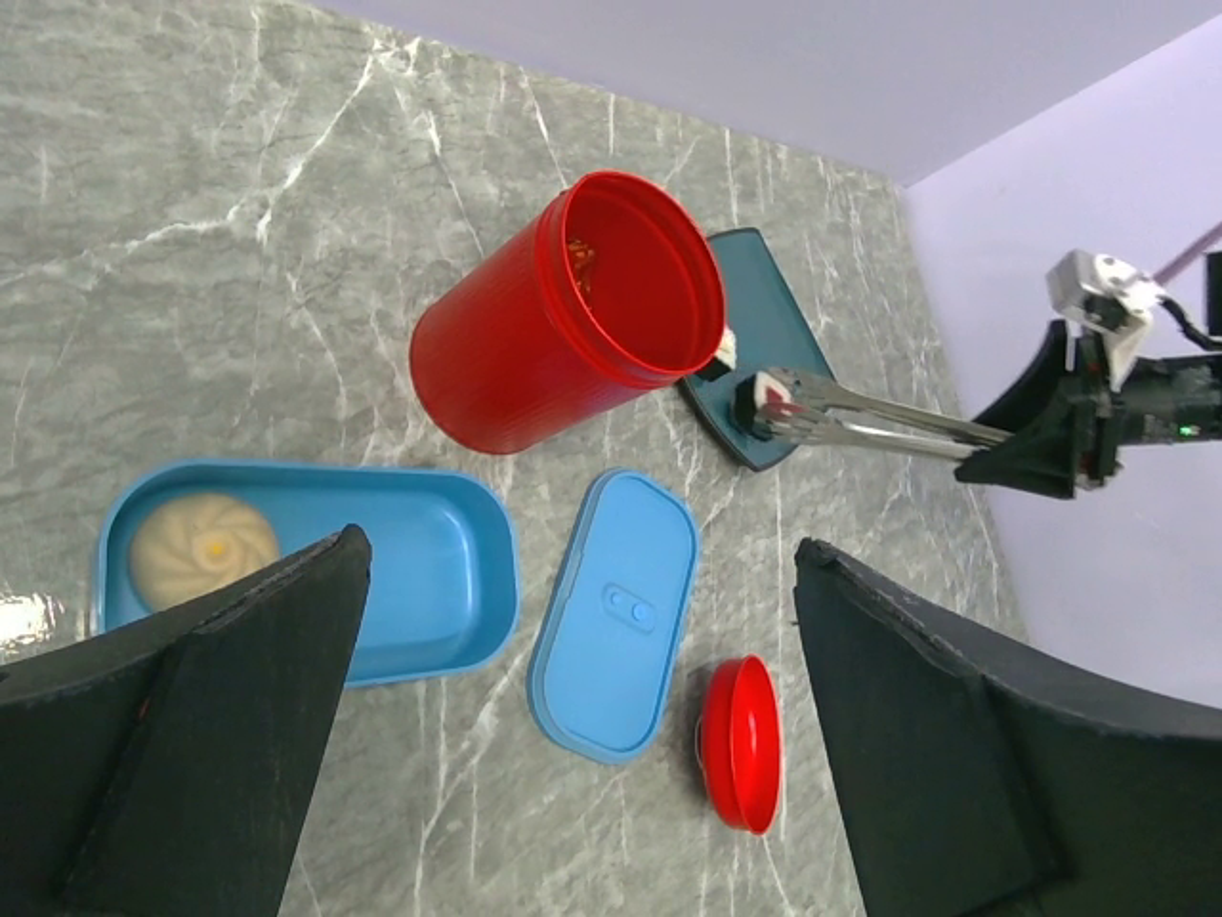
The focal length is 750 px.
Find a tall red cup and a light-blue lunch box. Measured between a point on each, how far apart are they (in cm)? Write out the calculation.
Tall red cup: at (554, 316), depth: about 33.8 cm
Light-blue lunch box: at (411, 574), depth: about 40.2 cm
Gap across the image: about 15.0 cm
Depth gap = 40.2 - 33.8 = 6.4 cm
Straight-line distance = sqrt(gap across the image^2 + depth gap^2) = sqrt(15.0^2 + 6.4^2) = 16.3 cm
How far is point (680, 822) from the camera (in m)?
0.483
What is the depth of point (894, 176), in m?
0.930
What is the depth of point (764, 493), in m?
0.620
